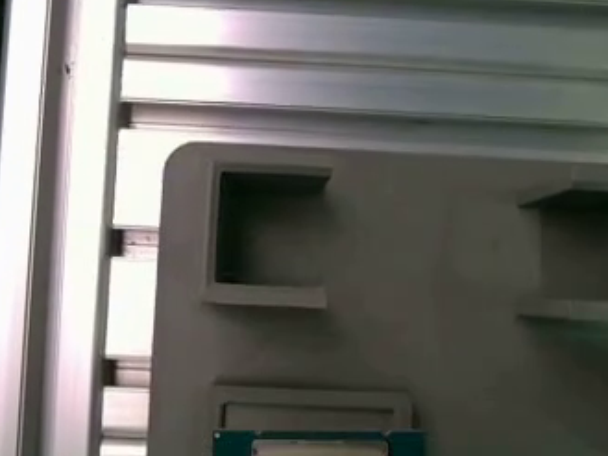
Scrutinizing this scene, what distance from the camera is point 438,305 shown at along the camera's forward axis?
222 mm

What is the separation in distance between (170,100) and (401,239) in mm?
84

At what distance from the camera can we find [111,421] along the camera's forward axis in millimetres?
221

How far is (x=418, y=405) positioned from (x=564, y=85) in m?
0.11

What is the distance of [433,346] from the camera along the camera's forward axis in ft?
0.73

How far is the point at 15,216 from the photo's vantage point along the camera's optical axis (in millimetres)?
222

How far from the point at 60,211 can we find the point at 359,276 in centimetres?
9.5

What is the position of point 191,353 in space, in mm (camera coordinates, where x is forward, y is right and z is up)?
(218, -34, -38)

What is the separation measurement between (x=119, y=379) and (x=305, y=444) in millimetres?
88

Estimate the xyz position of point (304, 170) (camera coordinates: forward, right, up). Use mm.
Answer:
(186, 0, 14)

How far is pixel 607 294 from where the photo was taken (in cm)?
22.3

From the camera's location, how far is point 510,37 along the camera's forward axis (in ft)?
0.78

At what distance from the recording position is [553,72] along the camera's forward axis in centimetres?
23.7

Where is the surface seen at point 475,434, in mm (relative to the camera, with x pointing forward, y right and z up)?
(220, 51, -62)

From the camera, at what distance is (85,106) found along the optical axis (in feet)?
0.74

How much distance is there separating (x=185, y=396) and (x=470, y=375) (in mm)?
85

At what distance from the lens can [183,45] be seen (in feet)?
0.76

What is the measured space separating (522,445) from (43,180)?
0.17m
